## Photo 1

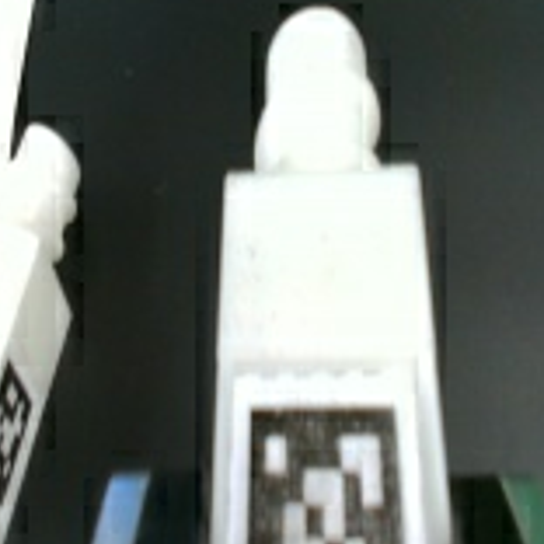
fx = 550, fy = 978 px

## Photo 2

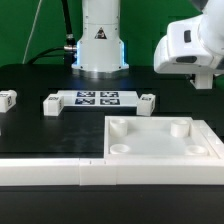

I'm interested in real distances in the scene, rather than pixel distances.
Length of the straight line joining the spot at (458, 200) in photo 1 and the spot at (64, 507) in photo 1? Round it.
Roughly 15 centimetres.

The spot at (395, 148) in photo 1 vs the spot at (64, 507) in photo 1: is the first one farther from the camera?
Yes.

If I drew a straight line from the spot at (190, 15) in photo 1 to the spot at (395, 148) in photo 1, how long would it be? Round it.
Roughly 9 centimetres.

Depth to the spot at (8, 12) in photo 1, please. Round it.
Roughly 24 centimetres.

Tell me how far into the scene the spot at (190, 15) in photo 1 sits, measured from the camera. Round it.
Roughly 23 centimetres.

